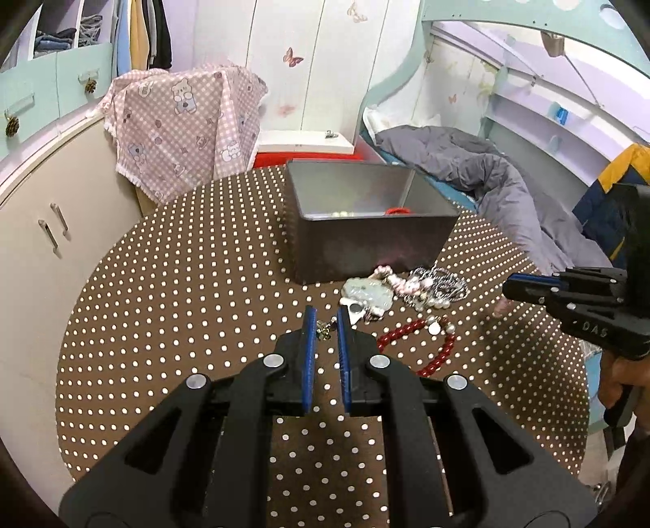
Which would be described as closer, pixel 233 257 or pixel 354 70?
pixel 233 257

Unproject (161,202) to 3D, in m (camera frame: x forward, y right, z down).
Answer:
(0.850, -0.671, -0.198)

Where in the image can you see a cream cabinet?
(53, 260)

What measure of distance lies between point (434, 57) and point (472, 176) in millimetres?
1042

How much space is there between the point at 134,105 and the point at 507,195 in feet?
4.653

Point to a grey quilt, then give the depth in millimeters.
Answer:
(500,179), 859 millimeters

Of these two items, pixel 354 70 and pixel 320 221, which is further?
pixel 354 70

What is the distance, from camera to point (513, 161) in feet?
3.743

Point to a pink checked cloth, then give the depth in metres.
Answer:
(183, 130), 0.706 metres

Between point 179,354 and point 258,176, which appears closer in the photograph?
point 179,354

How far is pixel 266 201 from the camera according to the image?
0.288 m

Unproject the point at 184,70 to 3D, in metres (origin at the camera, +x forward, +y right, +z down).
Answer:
(0.970, -0.802, -1.027)

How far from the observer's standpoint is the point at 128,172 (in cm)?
70.8

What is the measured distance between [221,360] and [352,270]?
0.413 ft

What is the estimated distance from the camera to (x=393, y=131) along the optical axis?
1.325 meters

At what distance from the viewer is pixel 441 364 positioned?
0.164m

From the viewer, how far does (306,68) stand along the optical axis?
1236 mm

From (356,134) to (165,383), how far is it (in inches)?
68.99

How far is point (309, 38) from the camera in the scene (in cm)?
109.4

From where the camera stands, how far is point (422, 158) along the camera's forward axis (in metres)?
1.169
